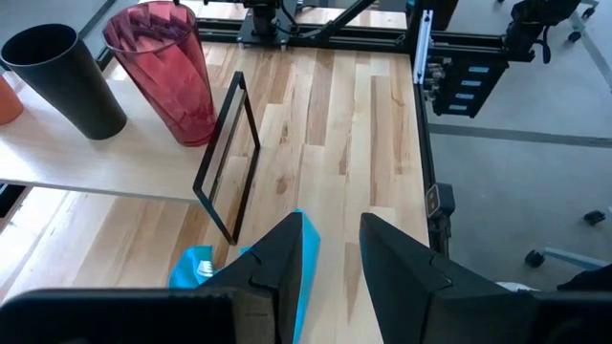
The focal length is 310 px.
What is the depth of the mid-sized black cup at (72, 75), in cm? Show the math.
Physical size ≈ 7.5 cm
Edge pixels: (49, 102), (91, 54)
Apparent size = √((91 − 49)² + (102 − 54)²) = 64 px
Depth = focal length × physical size ÷ apparent size = 310 × 7.5 ÷ 64 = 36.3 cm
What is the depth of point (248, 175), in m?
0.567
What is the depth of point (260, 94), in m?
0.683
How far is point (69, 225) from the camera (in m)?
0.509
